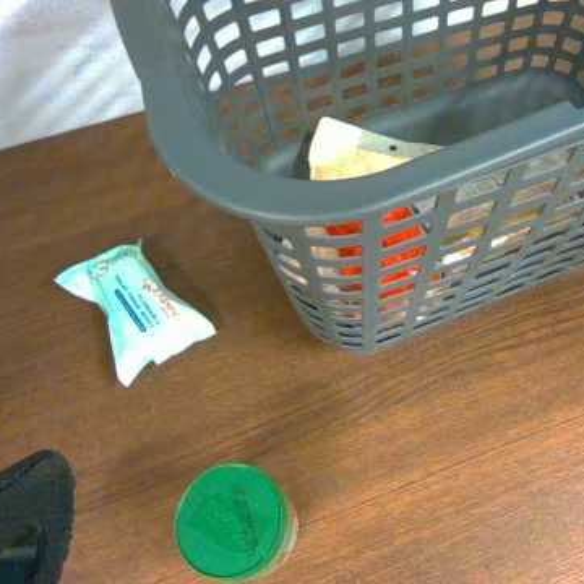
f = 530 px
Question: If a horizontal line swept down the image from its top edge, which would it touch first, the wipes packet seen at (158, 325) or the green-lidded jar seen at (234, 516)?
Answer: the wipes packet

Question: If you swept your gaze across the photo from one side edge to the other, which edge, left or right, should you start from to reach the wipes packet seen at (158, 325) as late as possible?
Answer: right

